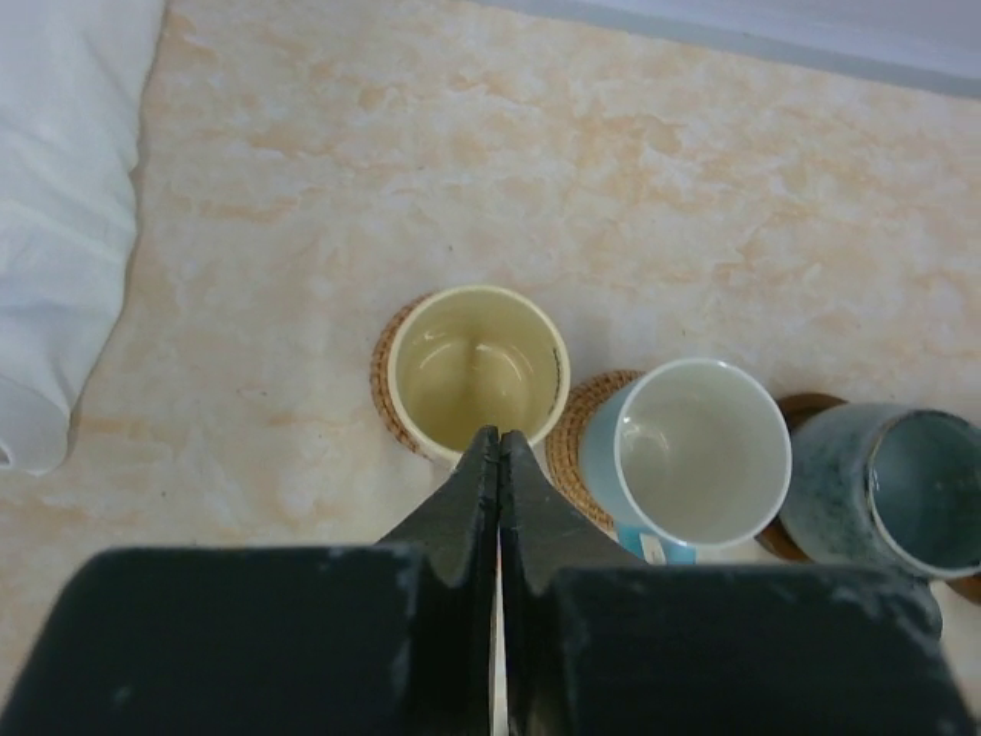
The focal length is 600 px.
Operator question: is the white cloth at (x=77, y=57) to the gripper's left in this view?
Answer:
Yes
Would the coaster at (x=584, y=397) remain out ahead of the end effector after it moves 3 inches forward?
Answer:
Yes
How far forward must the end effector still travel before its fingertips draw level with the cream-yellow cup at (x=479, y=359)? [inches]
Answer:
~6.2 inches
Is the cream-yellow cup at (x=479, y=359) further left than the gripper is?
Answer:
Yes
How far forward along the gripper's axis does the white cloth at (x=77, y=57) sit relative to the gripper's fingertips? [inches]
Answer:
~10.5 inches
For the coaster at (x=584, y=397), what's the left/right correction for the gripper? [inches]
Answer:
2.0 inches right
